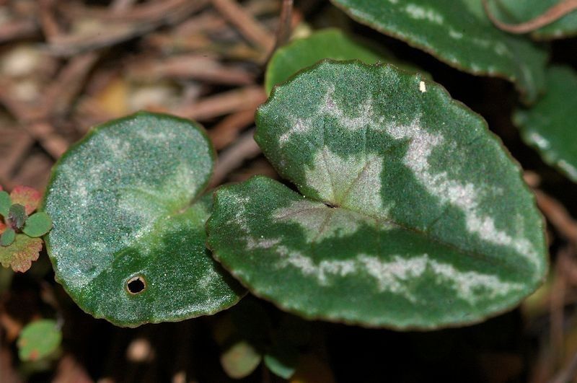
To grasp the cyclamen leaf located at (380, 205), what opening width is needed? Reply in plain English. The cyclamen leaf located at (380, 205) has a width of 1.6 inches.
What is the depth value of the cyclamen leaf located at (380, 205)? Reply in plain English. Relative to the camera, the cyclamen leaf located at (380, 205) sits at a depth of 4.7 inches.
